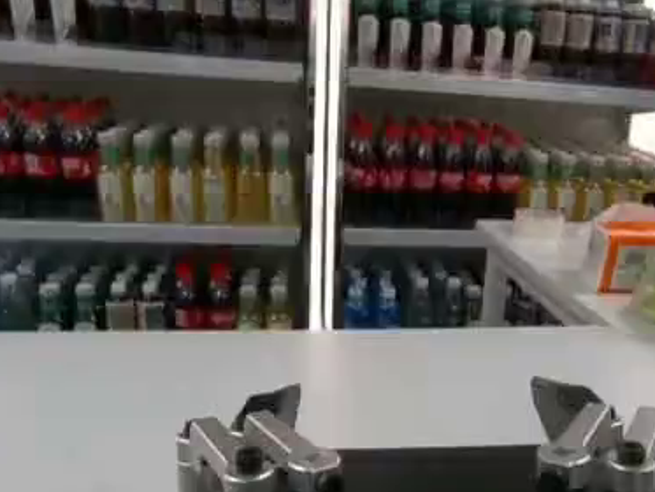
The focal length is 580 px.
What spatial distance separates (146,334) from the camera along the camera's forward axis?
1.971 ft

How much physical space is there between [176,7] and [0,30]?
0.349 meters

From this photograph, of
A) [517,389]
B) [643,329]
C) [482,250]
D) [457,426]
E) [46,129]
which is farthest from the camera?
[482,250]

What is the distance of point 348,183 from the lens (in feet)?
4.413

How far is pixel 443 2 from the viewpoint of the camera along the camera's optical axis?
130.5 centimetres

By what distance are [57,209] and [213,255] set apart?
1.173 feet

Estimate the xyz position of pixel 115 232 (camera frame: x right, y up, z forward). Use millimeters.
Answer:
(-450, 26, 1322)

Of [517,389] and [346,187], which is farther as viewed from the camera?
[346,187]

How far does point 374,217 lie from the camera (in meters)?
1.388

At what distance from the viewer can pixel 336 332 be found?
0.616 m

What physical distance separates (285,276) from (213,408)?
990mm

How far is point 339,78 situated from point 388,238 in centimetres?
37.4

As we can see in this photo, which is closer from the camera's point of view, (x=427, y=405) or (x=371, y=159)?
(x=427, y=405)

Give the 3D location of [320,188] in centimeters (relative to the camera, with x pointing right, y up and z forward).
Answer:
(-1.0, 11.7, 122.4)

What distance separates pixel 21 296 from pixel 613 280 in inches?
48.30

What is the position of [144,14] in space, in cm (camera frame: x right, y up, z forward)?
(-37.4, 47.9, 129.4)

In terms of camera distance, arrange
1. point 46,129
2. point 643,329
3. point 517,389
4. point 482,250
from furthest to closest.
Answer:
point 482,250 → point 46,129 → point 643,329 → point 517,389

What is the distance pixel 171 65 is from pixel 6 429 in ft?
3.199

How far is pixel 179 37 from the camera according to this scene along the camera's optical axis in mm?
1309

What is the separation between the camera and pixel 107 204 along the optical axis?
1.334 meters

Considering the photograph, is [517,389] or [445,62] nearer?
[517,389]

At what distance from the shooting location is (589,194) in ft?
4.498

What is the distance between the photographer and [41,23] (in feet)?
4.228
